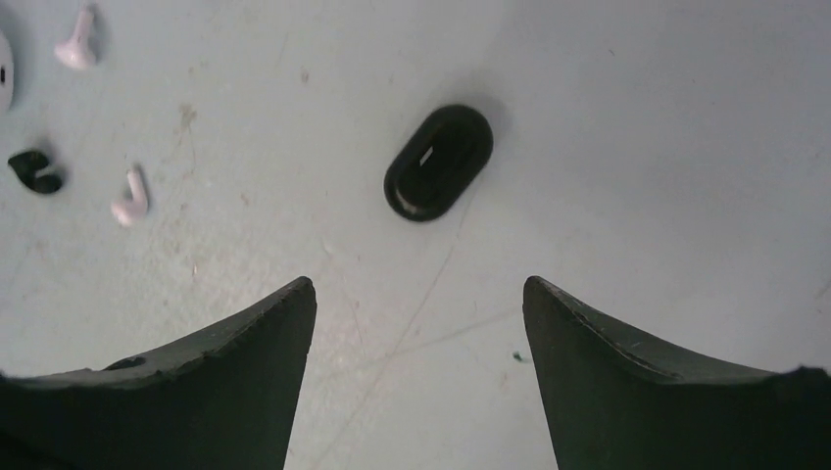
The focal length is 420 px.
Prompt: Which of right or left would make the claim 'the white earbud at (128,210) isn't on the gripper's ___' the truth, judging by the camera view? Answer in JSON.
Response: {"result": "right"}

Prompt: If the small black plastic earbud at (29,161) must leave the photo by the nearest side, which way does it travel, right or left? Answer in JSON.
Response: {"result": "left"}

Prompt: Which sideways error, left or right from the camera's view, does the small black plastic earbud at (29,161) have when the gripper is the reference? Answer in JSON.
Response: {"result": "left"}

